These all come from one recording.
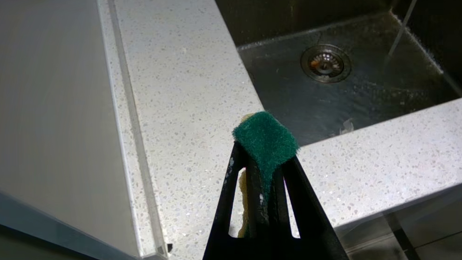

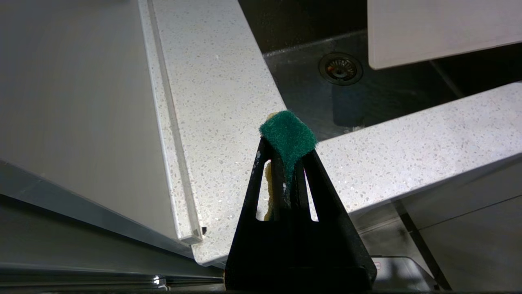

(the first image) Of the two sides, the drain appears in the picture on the right.
